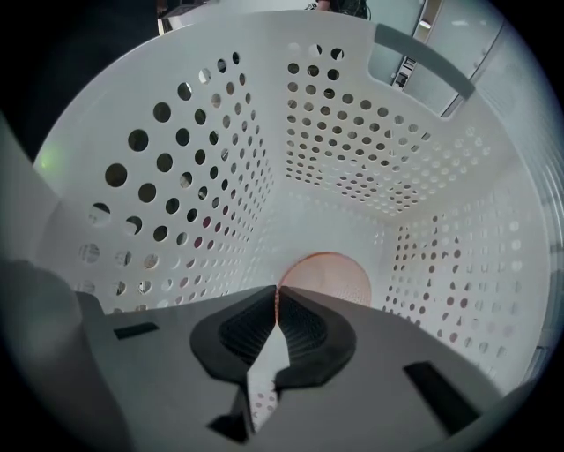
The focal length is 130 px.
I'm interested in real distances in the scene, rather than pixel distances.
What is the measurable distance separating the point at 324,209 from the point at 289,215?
6.4 centimetres

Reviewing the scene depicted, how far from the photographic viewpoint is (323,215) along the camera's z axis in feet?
0.753

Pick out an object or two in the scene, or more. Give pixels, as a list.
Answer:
- single basket (336, 132)

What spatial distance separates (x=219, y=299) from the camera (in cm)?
7.9

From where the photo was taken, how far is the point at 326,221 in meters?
0.228

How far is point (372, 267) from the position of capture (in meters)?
0.207

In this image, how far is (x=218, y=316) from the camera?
66 millimetres

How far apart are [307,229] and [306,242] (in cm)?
2.2

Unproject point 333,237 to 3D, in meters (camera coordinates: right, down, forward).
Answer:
(0.092, 0.026, 0.223)

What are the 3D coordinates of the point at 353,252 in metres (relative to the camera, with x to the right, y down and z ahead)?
(0.129, 0.051, 0.215)

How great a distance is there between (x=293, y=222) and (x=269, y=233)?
0.152ft

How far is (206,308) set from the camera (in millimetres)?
70

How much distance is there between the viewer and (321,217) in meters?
0.230

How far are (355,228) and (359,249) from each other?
38mm

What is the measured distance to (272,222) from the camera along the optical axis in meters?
0.234
